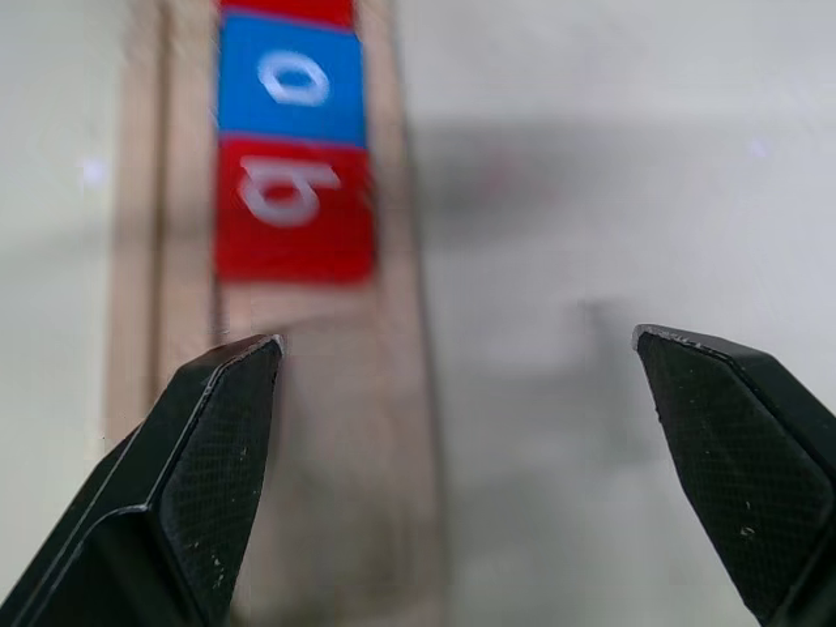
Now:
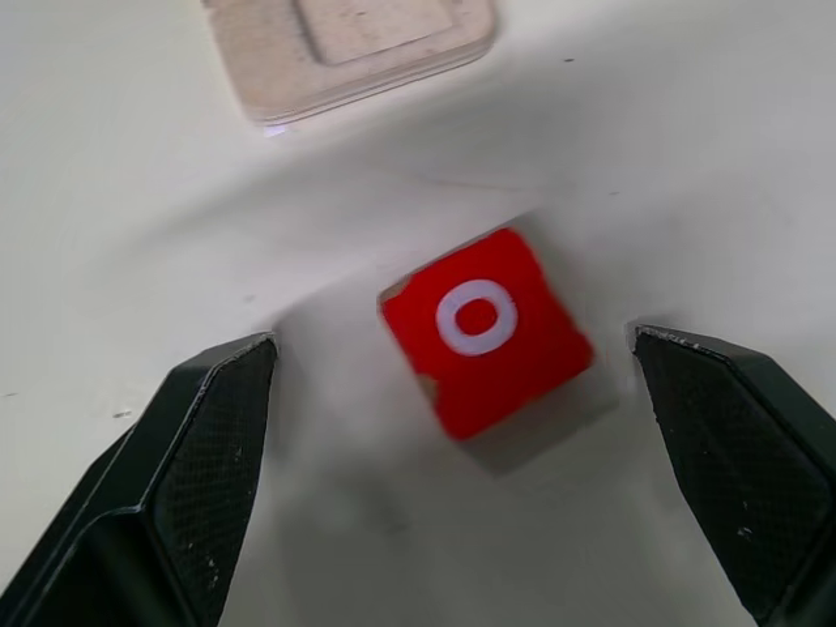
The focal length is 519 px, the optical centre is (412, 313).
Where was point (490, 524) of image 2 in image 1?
out of view
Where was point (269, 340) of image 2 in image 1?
on the gripper
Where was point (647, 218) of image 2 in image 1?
out of view
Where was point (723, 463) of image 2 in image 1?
on the gripper
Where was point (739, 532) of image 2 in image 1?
on the gripper
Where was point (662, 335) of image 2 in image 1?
on the gripper
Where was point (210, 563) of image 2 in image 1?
on the gripper
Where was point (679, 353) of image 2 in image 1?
on the gripper
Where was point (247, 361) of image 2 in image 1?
on the gripper
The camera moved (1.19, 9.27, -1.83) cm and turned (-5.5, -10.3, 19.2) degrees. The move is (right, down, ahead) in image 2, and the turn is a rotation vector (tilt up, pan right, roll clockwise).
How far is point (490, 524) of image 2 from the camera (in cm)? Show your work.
Same point in image 1: out of view, so can't triangulate
Estimated depth ≈ 9.9 cm
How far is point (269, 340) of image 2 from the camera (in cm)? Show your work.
Same point in image 1: it moves with the camera, so can't triangulate
Estimated depth ≈ 10.3 cm
